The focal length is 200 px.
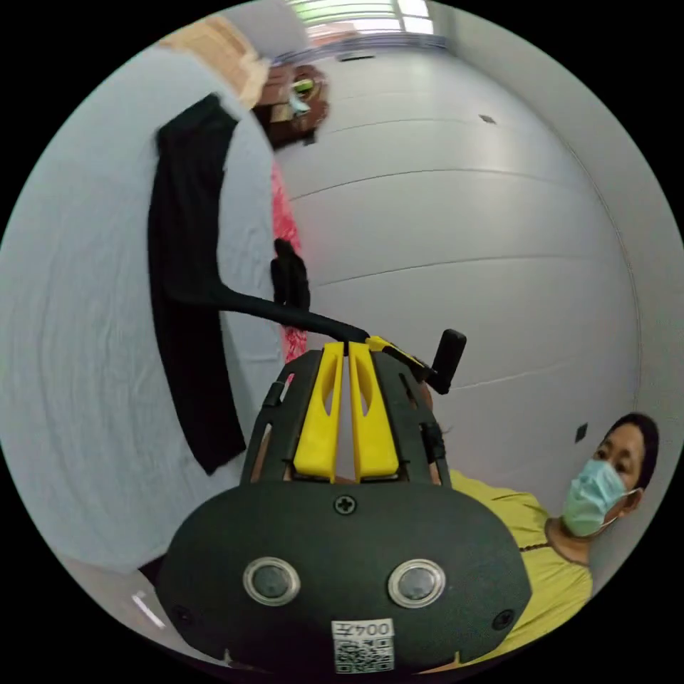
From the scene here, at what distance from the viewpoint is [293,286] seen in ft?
1.832
